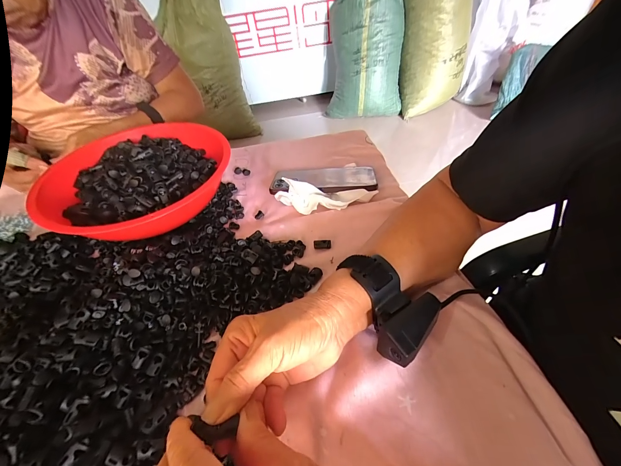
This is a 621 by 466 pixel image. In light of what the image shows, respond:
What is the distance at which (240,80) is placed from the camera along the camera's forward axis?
152.0 centimetres

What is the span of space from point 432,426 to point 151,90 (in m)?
0.79

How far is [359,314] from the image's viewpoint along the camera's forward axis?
0.786 feet

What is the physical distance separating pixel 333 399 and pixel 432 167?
5.887 ft

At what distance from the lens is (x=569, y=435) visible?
0.701 feet

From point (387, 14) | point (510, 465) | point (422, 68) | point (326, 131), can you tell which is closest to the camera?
point (510, 465)

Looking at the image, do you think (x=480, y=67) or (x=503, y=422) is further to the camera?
(x=480, y=67)

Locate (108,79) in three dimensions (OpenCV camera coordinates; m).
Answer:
(-0.411, -0.312, 0.545)

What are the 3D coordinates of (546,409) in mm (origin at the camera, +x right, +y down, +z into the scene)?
(198, 148, 225)

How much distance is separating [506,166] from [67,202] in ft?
1.79

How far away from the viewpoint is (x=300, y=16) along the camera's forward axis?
1.58 m

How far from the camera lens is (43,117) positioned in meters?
0.55

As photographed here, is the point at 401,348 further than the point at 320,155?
No

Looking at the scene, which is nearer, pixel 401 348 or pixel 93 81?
pixel 401 348

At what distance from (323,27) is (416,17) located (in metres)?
0.52

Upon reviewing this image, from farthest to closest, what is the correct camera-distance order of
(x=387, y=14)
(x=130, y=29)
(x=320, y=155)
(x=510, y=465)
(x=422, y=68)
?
(x=422, y=68), (x=387, y=14), (x=130, y=29), (x=320, y=155), (x=510, y=465)

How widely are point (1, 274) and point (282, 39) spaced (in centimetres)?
170.6

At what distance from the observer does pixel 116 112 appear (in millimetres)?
584

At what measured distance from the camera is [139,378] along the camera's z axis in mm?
251

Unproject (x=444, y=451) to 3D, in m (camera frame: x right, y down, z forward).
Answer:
(0.104, 0.169, 0.208)

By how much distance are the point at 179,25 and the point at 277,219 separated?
133.4 centimetres

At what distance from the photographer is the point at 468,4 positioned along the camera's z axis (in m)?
1.28

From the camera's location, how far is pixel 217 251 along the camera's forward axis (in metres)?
0.33
